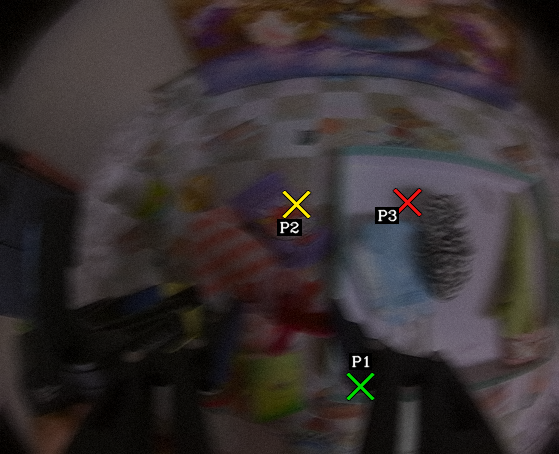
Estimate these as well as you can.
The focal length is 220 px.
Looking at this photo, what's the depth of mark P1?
6.1 cm
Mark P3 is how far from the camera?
18.6 cm
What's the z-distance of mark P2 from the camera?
19.9 cm
